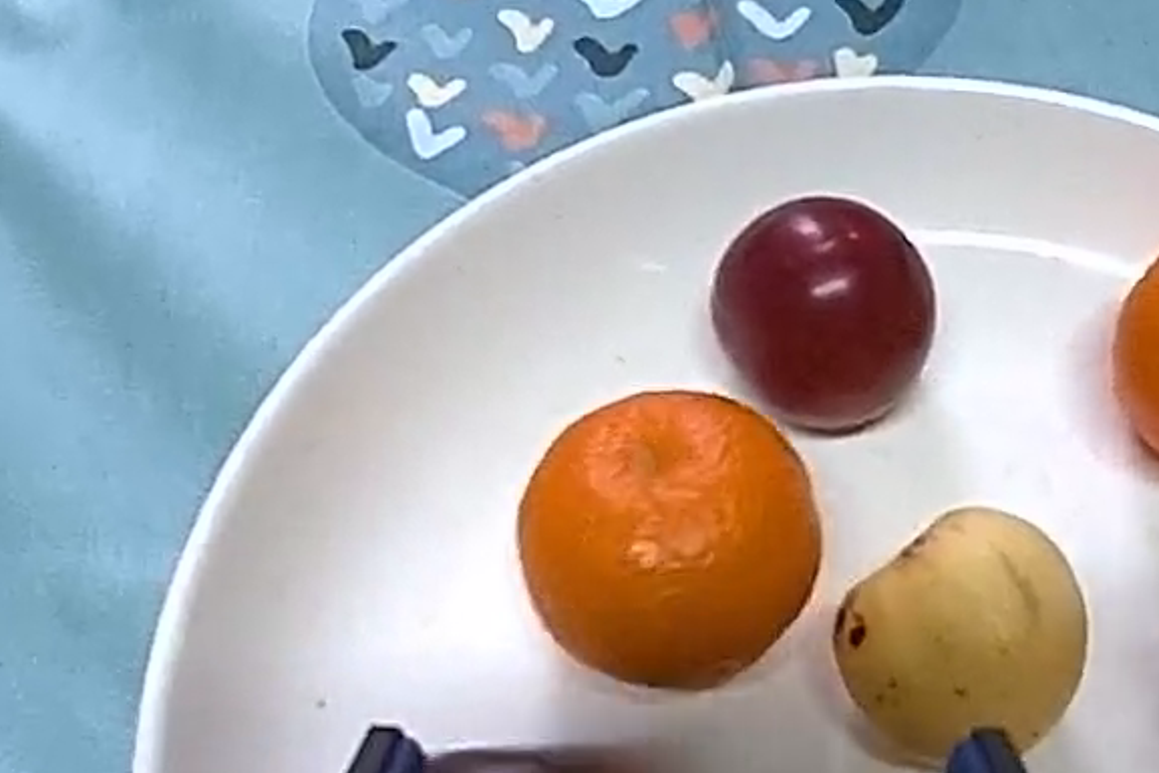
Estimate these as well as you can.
Which of the mandarin at column 669, row 534 or the red plum leaves more empty space between itself and the bottom of the image?
A. the red plum
B. the mandarin
A. the red plum
Consider two statements: the pale yellow fruit at column 962, row 633 is to the right of the mandarin at column 669, row 534, and the pale yellow fruit at column 962, row 633 is to the left of the mandarin at column 669, row 534. Which statement holds, the second claim or the first claim?
A. the first claim
B. the second claim
A. the first claim
If the left half of the photo were blacked out, could you still see the red plum?
A. yes
B. no
A. yes
